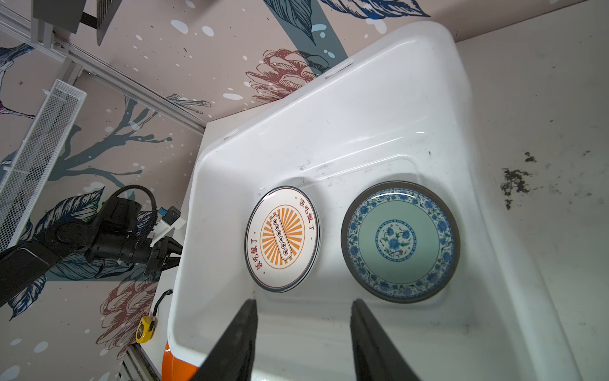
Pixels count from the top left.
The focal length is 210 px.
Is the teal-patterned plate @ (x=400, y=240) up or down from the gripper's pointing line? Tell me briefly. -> Go down.
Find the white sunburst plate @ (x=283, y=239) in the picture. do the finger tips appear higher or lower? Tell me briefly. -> In the picture, the finger tips appear lower than the white sunburst plate @ (x=283, y=239).
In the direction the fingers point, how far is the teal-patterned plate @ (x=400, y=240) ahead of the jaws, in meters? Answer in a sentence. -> The teal-patterned plate @ (x=400, y=240) lies ahead of the gripper tips, along the gripper axis, by 0.170 meters.
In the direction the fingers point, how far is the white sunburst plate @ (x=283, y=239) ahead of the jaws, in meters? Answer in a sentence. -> The white sunburst plate @ (x=283, y=239) lies ahead of the gripper tips, along the gripper axis, by 0.257 meters.
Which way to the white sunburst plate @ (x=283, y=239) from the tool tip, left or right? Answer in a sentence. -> From the hand's current position, the white sunburst plate @ (x=283, y=239) is to the left.
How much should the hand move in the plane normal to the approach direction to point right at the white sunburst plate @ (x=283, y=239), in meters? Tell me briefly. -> The gripper should go 0.034 meters left and 0.175 meters down.
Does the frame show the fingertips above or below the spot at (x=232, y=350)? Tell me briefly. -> The fingertips appear above the spot at (x=232, y=350) in the frame.
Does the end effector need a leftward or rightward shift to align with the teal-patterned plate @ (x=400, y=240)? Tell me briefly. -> Measured against the claw, the teal-patterned plate @ (x=400, y=240) lies right.
